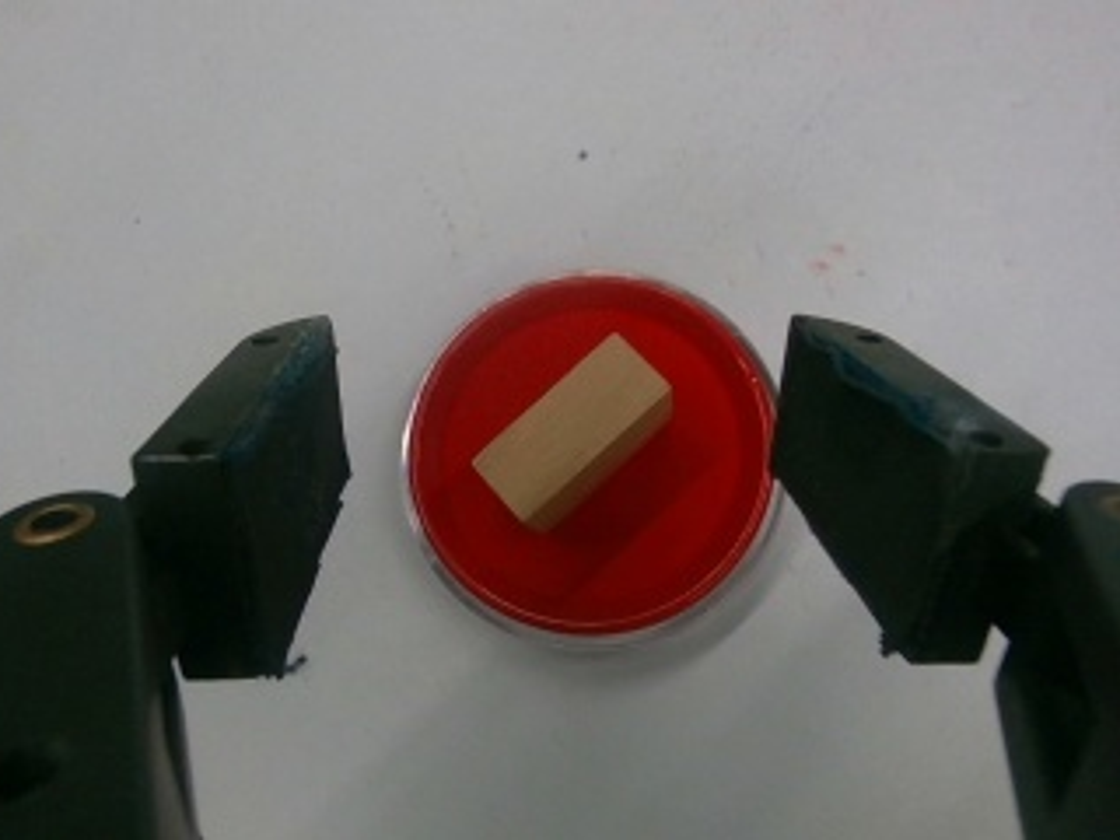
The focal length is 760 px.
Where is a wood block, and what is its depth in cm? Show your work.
Pixel: (572, 432)
Edge pixels: (502, 502), (649, 367)
Size in pixels = √((649 − 502)² + (502 − 367)²) = 200 px
Real size ≈ 3.6 cm
Distance = focal length × real size ÷ size in pixels = 760 × 3.6 ÷ 200 = 13.7 cm
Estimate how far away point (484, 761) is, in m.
0.16
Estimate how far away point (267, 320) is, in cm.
19.4
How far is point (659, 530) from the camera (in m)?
0.15
